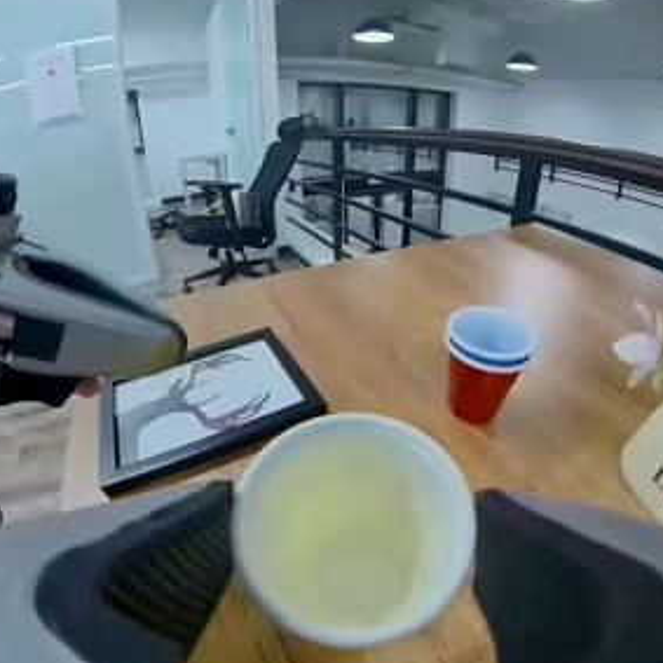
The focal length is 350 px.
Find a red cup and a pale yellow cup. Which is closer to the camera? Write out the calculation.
Red cup: at (483, 364), depth ≈ 26.8 cm
Pale yellow cup: at (354, 532), depth ≈ 9.8 cm
Compare the depths: 9.8 < 26.8
Closer to the camera: pale yellow cup
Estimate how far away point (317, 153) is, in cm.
396.6
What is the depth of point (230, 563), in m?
0.084
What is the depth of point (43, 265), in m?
0.152
